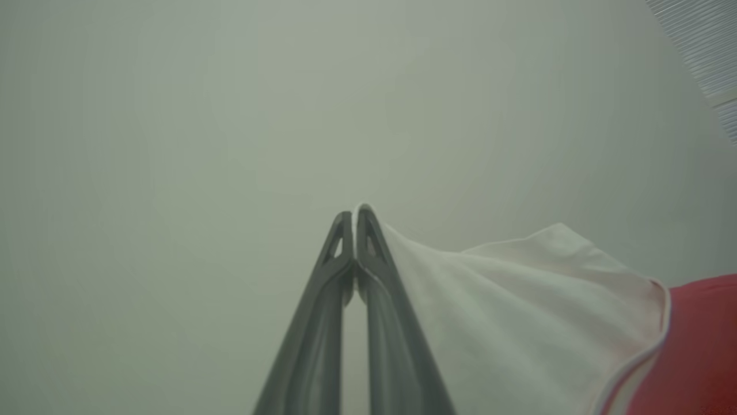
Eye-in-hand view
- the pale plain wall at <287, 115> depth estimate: 466 mm
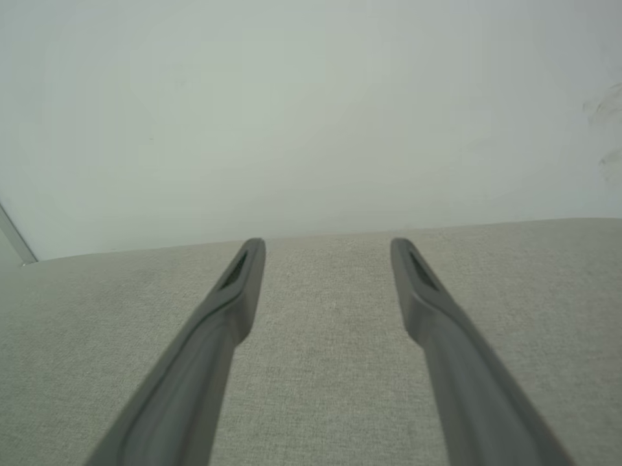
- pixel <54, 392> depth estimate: 284 mm
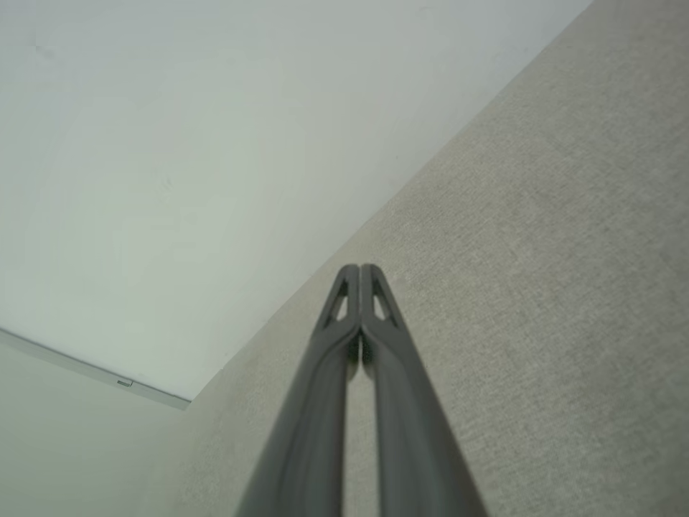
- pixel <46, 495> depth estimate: 770 mm
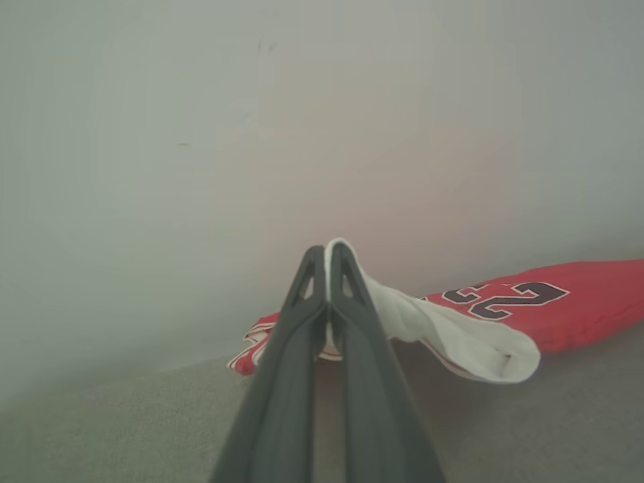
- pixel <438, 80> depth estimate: 389 mm
